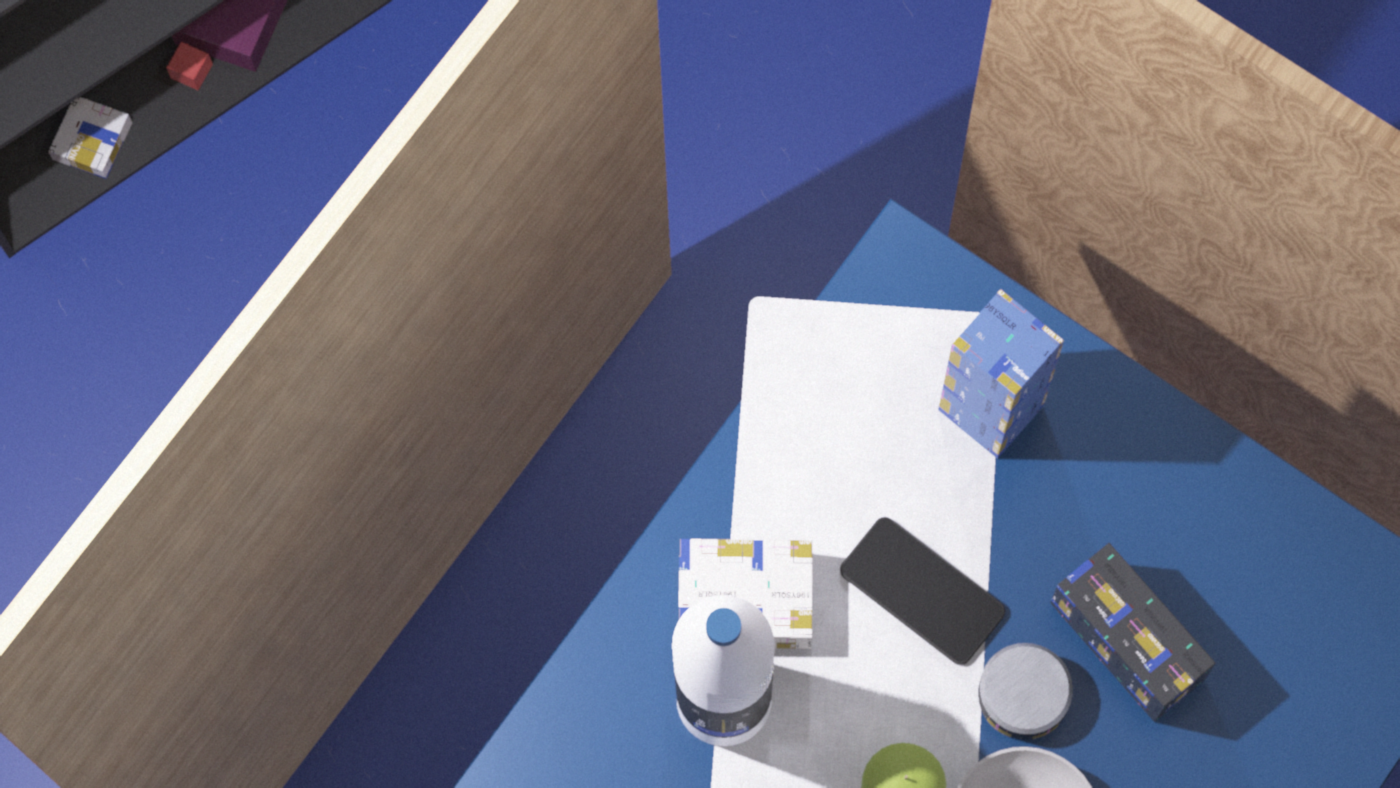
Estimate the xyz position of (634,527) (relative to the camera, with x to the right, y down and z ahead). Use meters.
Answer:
(-0.077, 0.156, 3.936)

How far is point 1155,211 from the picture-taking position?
3.345 meters

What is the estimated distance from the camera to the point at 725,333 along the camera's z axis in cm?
400.3

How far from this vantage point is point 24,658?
2755mm

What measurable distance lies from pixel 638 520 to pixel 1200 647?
103.2 cm

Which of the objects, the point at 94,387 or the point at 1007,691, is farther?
the point at 94,387

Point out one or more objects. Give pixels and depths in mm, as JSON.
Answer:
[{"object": "box", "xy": [999, 373], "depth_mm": 2990}]

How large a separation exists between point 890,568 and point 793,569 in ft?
0.332

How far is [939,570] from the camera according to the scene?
10.319ft

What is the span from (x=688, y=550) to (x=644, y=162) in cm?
61.2

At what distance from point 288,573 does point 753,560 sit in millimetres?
501

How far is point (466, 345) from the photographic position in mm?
3389

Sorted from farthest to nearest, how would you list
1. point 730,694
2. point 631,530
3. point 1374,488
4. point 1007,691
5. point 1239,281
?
point 631,530 → point 1374,488 → point 1239,281 → point 1007,691 → point 730,694

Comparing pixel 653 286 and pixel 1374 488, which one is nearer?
pixel 1374 488

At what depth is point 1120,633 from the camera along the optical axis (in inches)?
120.42

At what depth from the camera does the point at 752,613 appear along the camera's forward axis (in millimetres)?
2887

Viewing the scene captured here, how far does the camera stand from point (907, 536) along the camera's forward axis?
3155 millimetres

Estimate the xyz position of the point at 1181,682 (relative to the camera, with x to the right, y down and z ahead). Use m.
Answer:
(0.435, 0.261, 3.045)
